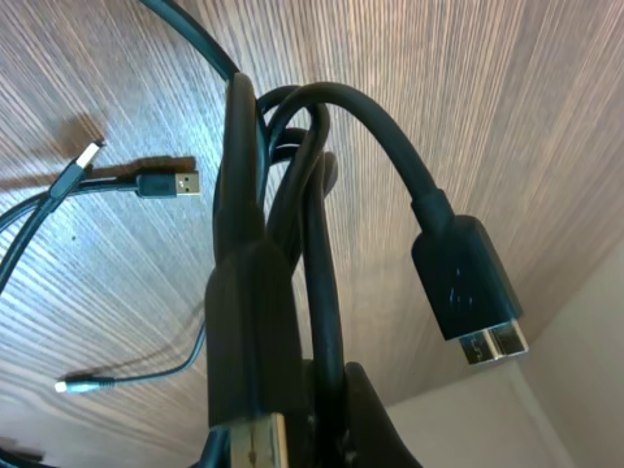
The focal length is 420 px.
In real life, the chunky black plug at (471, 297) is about 3 centimeters long.
